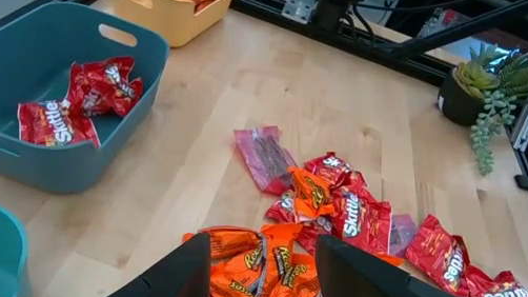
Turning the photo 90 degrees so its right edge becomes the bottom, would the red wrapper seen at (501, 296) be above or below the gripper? below
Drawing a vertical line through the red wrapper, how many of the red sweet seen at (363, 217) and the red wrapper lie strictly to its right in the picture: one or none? none
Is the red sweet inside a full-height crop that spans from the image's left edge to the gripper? no
